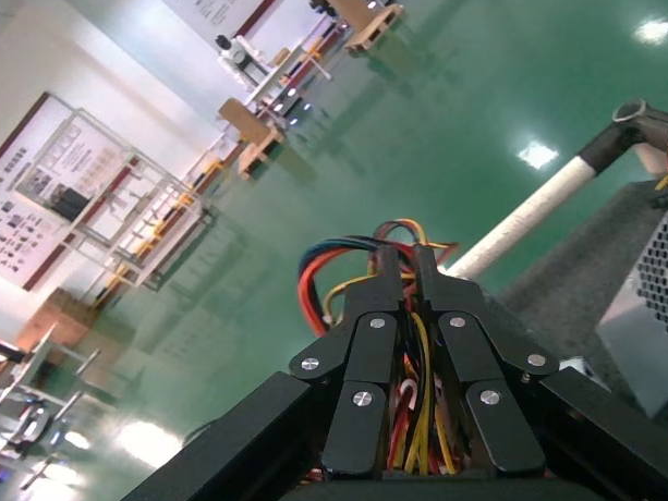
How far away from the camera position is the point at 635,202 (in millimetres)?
472

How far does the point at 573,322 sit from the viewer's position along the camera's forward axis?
450mm

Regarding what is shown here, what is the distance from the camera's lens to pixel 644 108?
0.44m

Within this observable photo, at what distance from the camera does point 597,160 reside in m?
0.46

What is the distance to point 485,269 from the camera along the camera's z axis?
514 millimetres

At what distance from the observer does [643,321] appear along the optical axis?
0.33 meters

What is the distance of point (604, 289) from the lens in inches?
17.56

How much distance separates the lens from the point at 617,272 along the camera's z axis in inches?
17.50

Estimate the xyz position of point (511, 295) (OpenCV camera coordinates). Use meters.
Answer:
(0.205, 0.052, 0.530)

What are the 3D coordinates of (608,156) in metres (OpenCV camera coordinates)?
(0.279, -0.096, 0.459)

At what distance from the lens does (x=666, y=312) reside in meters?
0.30
